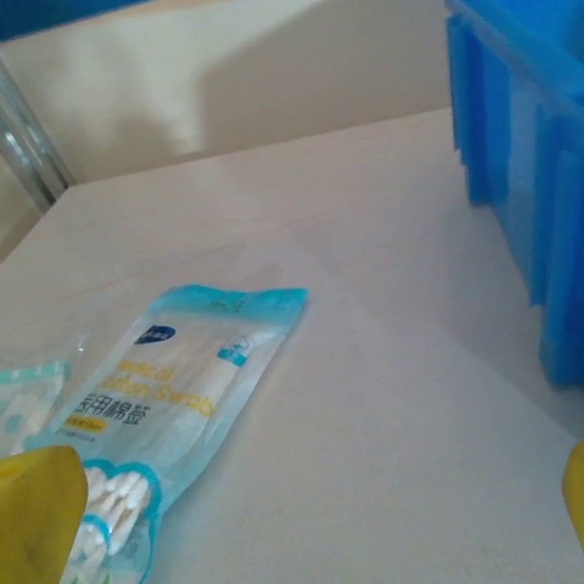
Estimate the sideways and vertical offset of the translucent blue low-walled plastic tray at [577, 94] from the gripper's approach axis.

65 millimeters to the right / 65 millimeters up

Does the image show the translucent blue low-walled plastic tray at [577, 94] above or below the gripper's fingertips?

above

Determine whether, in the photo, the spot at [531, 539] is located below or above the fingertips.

below

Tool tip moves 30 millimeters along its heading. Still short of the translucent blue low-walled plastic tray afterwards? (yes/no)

yes

